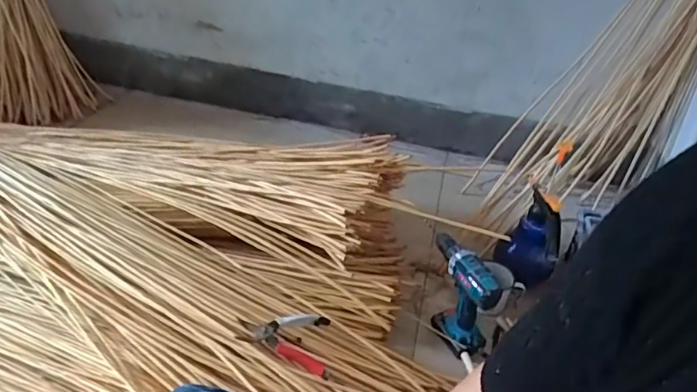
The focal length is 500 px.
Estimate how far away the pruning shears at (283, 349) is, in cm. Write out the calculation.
Edge pixels: (235, 336), (328, 378)
Actual size across the line of sight ≈ 18.1 cm
Size in pixels = √((328 − 235)² + (378 − 336)²) = 102 px
Depth = focal length × actual size / size in pixels = 500 × 18.1 / 102 = 88.7 cm
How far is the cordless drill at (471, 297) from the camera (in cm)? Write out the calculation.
Edge pixels: (466, 249), (458, 357)
Actual size across the line of sight ≈ 22.6 cm
Size in pixels = √((466 − 458)² + (357 − 249)²) = 108 px
Depth = focal length × actual size / size in pixels = 500 × 22.6 / 108 = 104.6 cm
